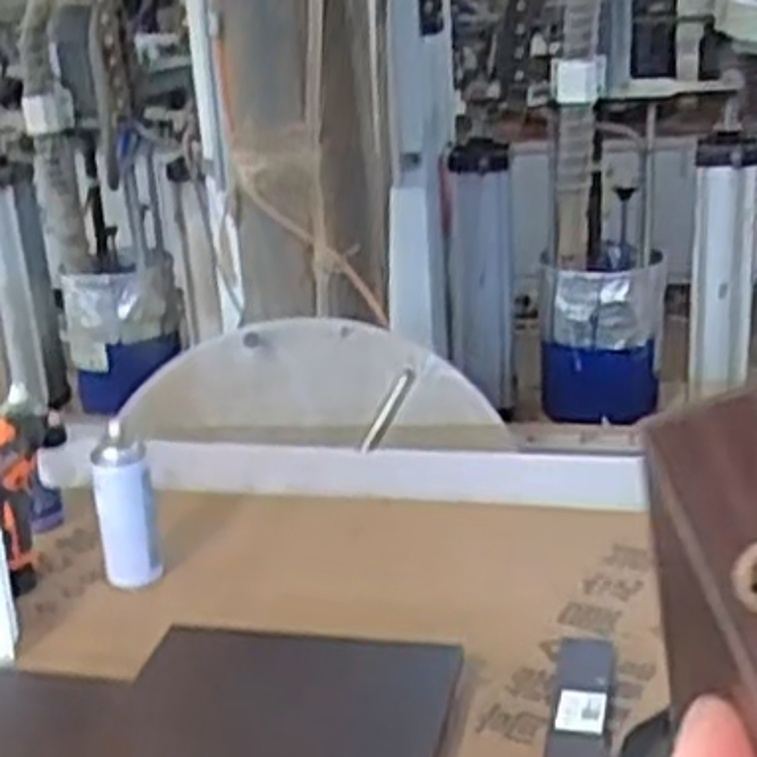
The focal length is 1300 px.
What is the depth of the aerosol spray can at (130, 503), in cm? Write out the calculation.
Endpoints: (116, 416), (141, 590)
True size ~ 20.0 cm
Size in pixels = sqrt((141 - 116)**2 + (590 - 416)**2) = 176 px
Distance from the camera = focal length * true size / size in pixels = 1300 * 20.0 / 176 = 147.7 cm
